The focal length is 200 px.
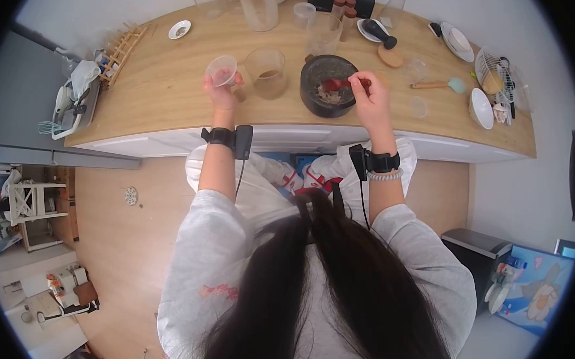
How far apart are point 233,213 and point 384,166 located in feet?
0.948

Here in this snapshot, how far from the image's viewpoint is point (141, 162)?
1.289 metres

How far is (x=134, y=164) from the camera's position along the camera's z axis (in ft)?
4.157

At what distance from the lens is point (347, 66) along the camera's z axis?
386 mm

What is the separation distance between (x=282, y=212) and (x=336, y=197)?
5.47 inches

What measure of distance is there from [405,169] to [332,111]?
0.283 metres

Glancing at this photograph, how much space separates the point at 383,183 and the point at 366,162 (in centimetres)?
5.5

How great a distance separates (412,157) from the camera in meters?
0.532

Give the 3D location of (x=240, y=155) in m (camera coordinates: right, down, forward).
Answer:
(-0.093, -0.047, 0.389)

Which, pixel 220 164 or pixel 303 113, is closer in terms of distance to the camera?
pixel 220 164

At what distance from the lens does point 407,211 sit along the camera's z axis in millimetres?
338

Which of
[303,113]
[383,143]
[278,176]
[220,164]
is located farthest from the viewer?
[278,176]

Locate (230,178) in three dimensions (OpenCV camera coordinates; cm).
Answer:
(-11.5, -0.1, 39.4)

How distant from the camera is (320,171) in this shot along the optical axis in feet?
2.641

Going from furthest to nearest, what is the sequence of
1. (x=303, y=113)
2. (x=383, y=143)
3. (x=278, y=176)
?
(x=278, y=176), (x=303, y=113), (x=383, y=143)

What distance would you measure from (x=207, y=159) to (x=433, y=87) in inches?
27.55

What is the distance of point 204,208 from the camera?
330 mm

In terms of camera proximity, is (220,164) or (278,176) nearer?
(220,164)

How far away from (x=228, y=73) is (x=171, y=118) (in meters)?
0.240

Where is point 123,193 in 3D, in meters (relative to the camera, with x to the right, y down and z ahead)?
(-1.401, 0.126, 1.297)

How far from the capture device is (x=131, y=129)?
494 mm

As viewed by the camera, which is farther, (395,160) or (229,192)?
(229,192)

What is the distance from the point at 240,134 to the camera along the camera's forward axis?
389 millimetres
